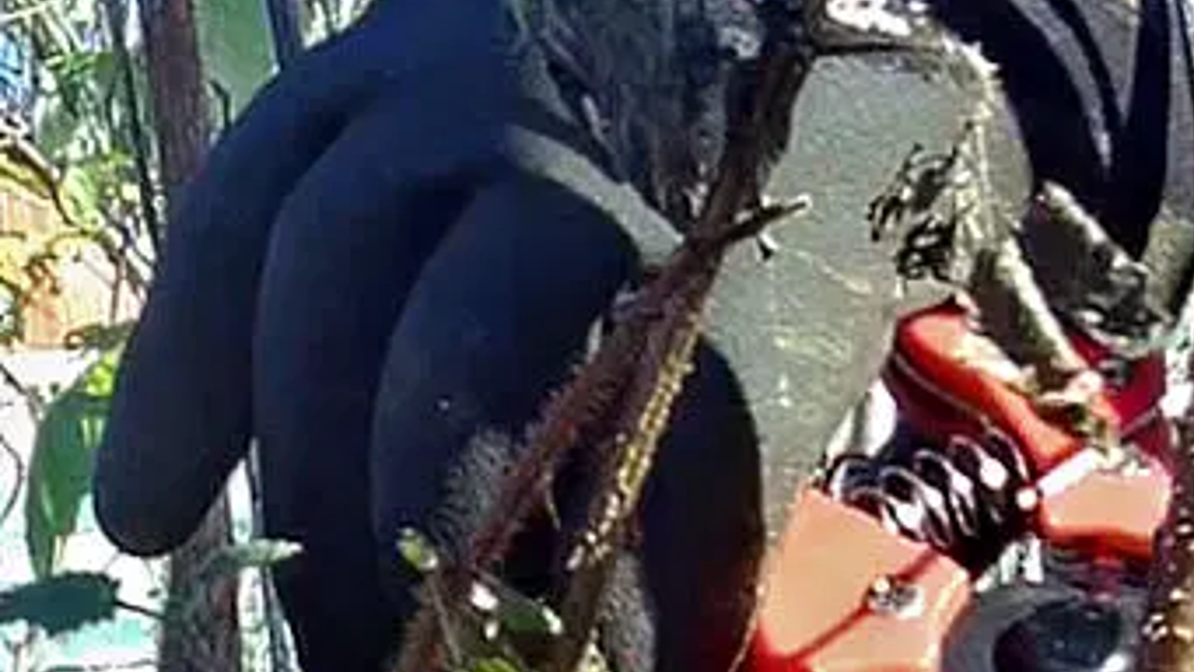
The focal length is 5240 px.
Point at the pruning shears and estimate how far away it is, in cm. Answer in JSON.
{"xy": [1017, 656], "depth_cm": 76.1}
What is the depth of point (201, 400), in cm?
81.0
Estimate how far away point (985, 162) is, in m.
0.793
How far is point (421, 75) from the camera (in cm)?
77.1
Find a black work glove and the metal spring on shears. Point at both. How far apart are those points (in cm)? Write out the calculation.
Black work glove: at (481, 313), depth ≈ 74.3 cm
Metal spring on shears: at (943, 495), depth ≈ 79.5 cm
Gap across the image ≈ 7.1 cm
Depth gap = 79.5 - 74.3 = 5.2 cm
Total distance = √(gap across the image² + depth gap²) = √(7.1² + 5.2²) = 8.8 cm
